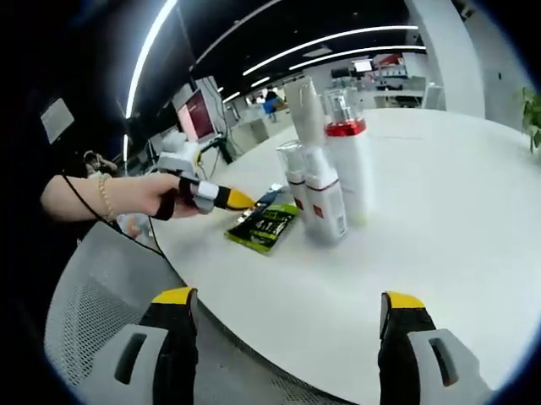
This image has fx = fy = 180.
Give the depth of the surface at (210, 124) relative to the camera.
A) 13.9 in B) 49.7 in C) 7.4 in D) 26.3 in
D
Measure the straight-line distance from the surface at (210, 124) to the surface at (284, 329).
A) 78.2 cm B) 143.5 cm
A
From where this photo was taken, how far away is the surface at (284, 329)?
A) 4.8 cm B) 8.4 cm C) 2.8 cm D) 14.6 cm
D
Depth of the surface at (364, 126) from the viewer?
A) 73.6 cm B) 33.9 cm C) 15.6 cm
C
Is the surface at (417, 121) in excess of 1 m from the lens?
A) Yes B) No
B
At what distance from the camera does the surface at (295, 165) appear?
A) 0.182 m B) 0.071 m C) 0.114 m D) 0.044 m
A
